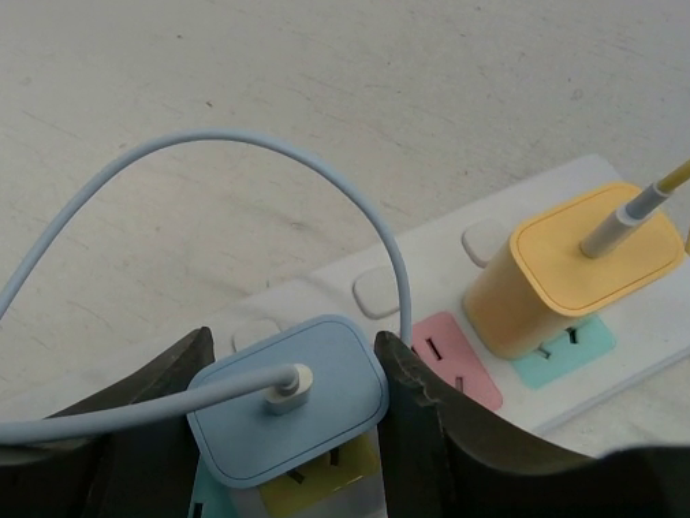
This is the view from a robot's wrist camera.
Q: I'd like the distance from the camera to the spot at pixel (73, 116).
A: about 23.4 cm
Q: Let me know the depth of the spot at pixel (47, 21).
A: about 26.0 cm
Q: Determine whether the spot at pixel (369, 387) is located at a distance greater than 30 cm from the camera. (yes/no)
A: no
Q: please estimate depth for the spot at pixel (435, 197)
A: about 22.4 cm
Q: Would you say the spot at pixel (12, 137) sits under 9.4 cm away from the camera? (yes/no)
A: no
